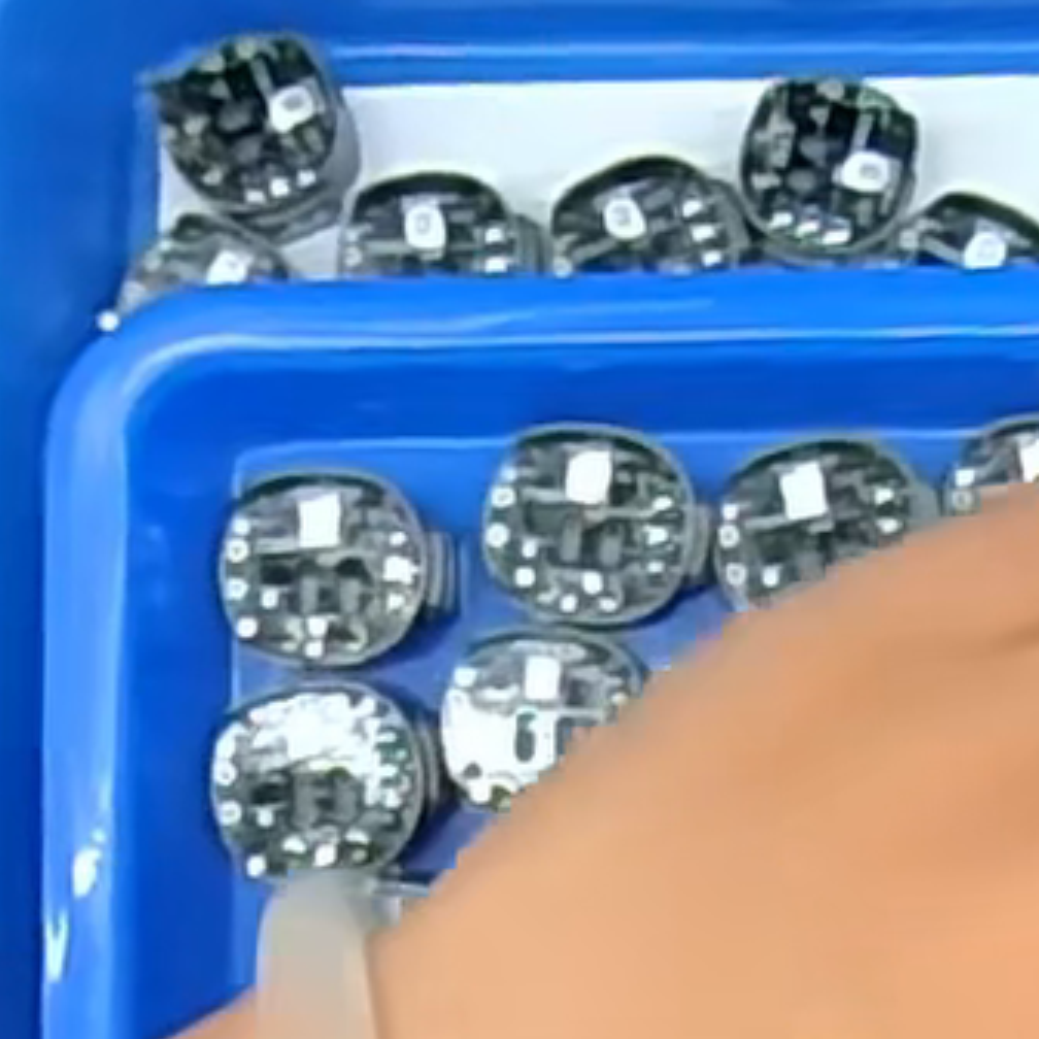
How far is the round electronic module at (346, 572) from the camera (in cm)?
26.9
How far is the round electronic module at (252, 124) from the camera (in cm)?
30.7
